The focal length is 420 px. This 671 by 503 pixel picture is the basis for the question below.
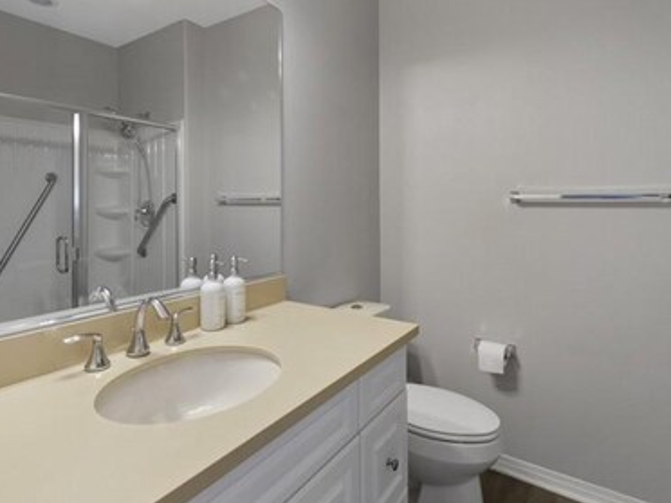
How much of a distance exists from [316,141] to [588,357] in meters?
1.35

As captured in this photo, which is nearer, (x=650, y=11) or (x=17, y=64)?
(x=17, y=64)

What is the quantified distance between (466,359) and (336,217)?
2.84 feet

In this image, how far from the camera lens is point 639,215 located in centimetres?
155

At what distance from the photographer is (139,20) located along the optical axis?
3.41 feet

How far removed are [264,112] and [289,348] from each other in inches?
32.3

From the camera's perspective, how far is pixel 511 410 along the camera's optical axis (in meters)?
1.88

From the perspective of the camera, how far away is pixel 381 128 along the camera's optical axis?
2.07 m

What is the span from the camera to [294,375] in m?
0.89

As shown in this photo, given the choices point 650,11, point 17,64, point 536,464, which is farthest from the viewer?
point 536,464

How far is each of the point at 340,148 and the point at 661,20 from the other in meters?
1.24

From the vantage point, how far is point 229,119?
4.32 ft

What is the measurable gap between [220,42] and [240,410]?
3.55ft

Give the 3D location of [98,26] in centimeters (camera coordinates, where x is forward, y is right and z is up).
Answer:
(96, -58, 55)

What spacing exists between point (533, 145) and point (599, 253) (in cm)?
49

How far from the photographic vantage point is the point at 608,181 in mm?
1577

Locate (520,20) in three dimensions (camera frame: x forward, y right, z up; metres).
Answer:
(1.68, 0.77, 0.97)

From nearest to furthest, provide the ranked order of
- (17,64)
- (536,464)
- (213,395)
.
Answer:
(17,64)
(213,395)
(536,464)

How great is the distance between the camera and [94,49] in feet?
3.13

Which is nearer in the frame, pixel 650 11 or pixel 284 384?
pixel 284 384

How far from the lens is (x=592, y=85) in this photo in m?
1.57

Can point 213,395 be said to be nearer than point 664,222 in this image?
Yes

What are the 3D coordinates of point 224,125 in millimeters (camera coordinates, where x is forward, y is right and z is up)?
(1301, -358, 411)
